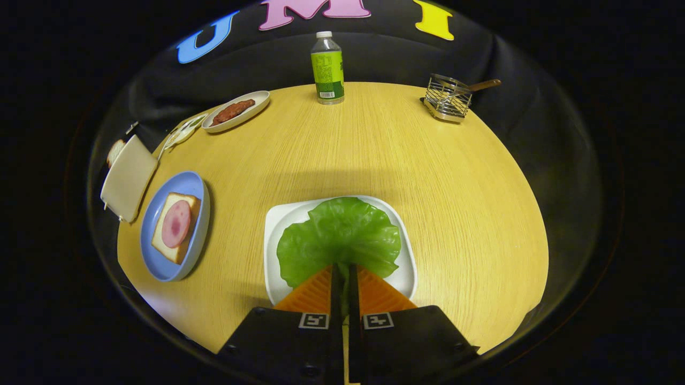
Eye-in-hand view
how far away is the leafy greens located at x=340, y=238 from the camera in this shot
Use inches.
6.1 in
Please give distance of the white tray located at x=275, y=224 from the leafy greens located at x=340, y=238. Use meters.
0.070 m
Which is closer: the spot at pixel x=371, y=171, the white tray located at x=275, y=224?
The white tray located at x=275, y=224
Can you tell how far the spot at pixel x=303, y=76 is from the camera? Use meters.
0.433 m
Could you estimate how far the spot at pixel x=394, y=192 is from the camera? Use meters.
0.195 m
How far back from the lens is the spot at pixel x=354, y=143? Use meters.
0.247 m
